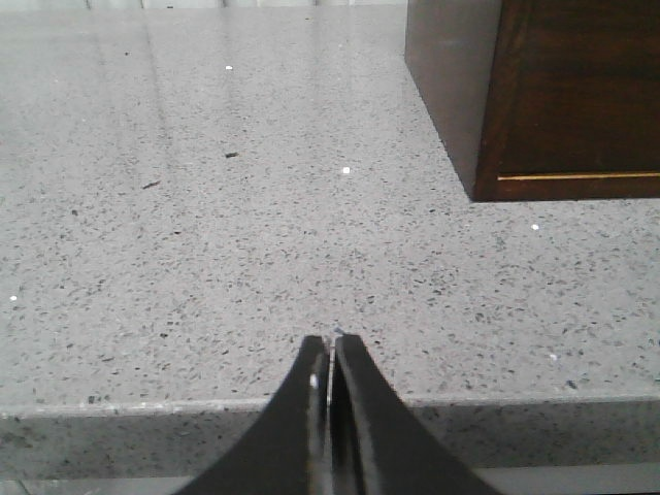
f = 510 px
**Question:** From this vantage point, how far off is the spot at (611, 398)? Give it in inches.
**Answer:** 6.5 inches

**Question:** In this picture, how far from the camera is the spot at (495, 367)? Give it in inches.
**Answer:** 7.0 inches

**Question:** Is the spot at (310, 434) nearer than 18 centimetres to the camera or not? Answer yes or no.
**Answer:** yes

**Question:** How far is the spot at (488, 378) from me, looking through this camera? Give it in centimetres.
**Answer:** 17.3 centimetres

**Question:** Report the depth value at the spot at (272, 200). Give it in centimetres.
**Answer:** 27.3 centimetres

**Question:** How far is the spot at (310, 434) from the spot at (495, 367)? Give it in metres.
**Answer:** 0.120 metres

